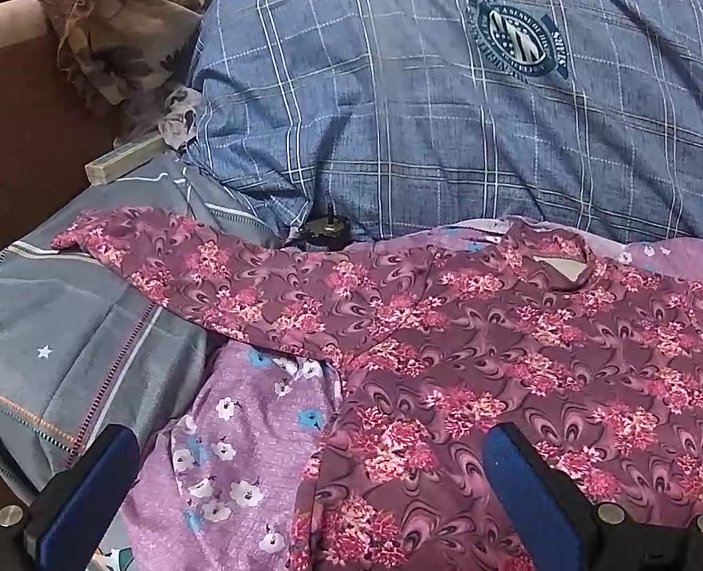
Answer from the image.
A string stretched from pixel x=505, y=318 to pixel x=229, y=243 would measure 13.5 in.
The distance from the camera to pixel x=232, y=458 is 11.8 in.
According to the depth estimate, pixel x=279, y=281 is 18.6 in from the camera.
